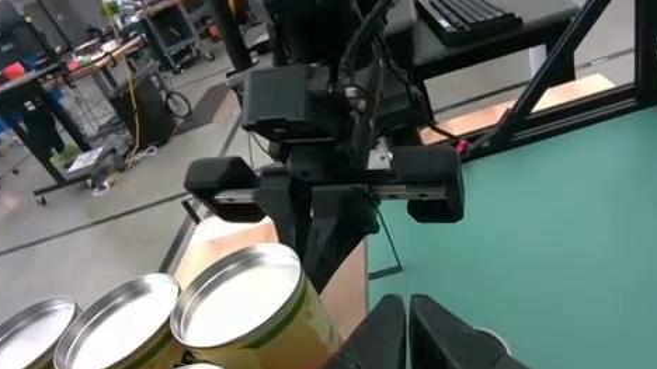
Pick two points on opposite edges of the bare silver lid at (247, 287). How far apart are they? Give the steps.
True size ≈ 6.6 cm
Edge pixels: (175, 336), (296, 255)
Size in the image = √((296 − 175)² + (336 − 255)²) = 146 px
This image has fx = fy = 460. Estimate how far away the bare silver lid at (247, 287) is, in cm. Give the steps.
Depth = focal length × true size ÷ size in the image = 460 × 6.6 ÷ 146 = 20.8 cm
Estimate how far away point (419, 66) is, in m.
1.008
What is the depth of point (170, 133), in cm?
423.0
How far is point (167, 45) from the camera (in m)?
5.003
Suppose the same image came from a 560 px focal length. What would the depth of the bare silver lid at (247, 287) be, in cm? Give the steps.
Depth = focal length × true size ÷ size in the image = 560 × 6.6 ÷ 146 = 25.3 cm
